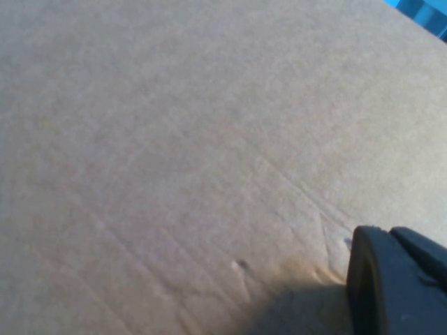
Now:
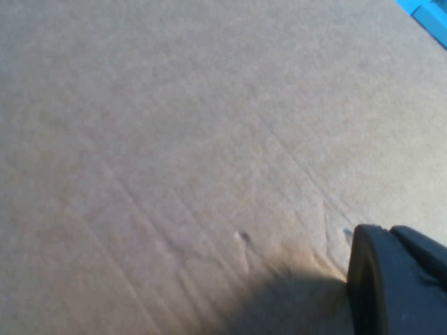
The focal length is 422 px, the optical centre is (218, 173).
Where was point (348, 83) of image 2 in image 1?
[333, 88]
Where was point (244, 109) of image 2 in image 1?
[229, 135]
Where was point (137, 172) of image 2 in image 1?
[127, 218]
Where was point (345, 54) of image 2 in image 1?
[326, 58]
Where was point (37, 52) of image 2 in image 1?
[18, 118]
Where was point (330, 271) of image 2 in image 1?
[333, 285]
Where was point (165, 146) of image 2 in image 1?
[153, 187]
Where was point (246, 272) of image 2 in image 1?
[248, 301]
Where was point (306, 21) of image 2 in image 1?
[283, 33]
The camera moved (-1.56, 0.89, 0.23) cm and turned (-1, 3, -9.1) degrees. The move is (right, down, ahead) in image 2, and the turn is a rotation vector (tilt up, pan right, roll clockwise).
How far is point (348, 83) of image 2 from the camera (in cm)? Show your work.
Match in image 1: (333, 88)
Lens distortion: small
Corrected for the turn = (333, 88) rotated by (1, -3, 9.1) degrees = (322, 99)
Disparity in x = 322 − 348 = -26 px
Pixels from centre = 322 − 218 = 104 px
Depth = (focal length × move right − pixels from centre × move ahead) / disparity = (422 × (-1.56) − 104 × 0.23) / (-26) = (-658.32 − 23.92) / (-26) = -682.24 / (-26) = 26.2 cm
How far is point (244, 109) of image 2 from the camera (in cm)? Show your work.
Match in image 1: (229, 135)
Lens distortion: small
Corrected for the turn = (229, 135) rotated by (1, -3, 9.1) degrees = (213, 128)
Disparity in x = 213 − 244 = -31 px
Pixels from centre = 213 − 218 = -5 px
Depth = (focal length × move right − pixels from centre × move ahead) / disparity = (422 × (-1.56) − (-5) × 0.23) / (-31) = (-658.32 − (-1.15)) / (-31) = -657.17 / (-31) = 21.2 cm
